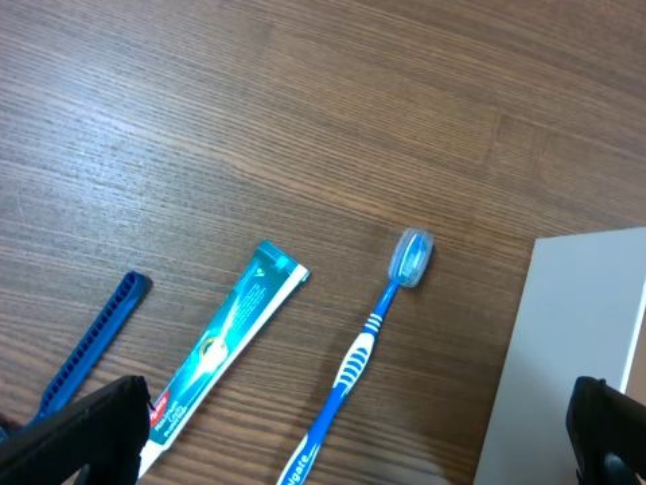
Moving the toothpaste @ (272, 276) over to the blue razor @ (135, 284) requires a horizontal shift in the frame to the left.
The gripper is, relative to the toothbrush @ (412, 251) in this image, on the left.
